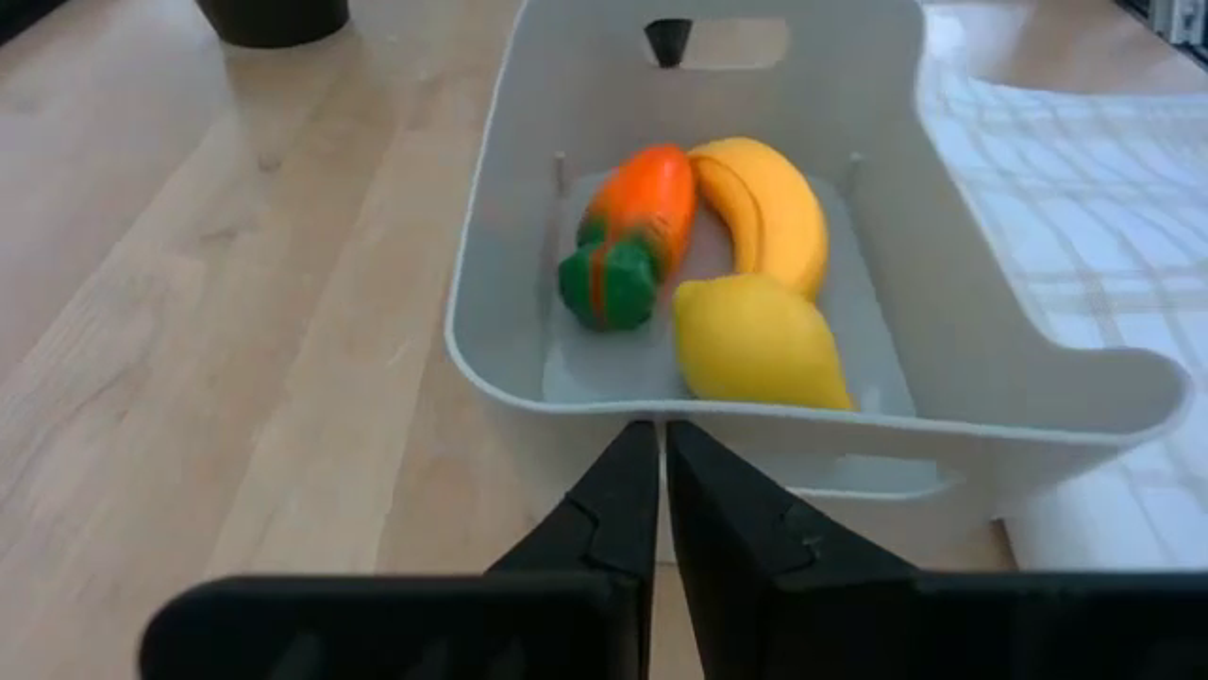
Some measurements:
> Width across the carrot, please. [centimetres] A rough figure will do.
Something like 4 cm.
> How far does the banana at pixel (757, 191) sit from the lemon at pixel (757, 352)? [centimetres] A rough figure will do.
8 cm
> Tell me the distance from the camera to the banana at pixel (757, 191). [centimetres] A rough figure will do.
Approximately 22 cm.
